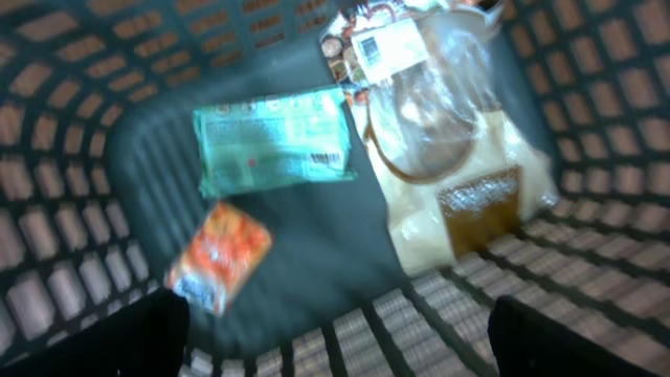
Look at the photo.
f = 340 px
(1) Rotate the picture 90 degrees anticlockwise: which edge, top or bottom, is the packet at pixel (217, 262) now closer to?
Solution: bottom
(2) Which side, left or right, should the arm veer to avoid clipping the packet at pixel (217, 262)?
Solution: right
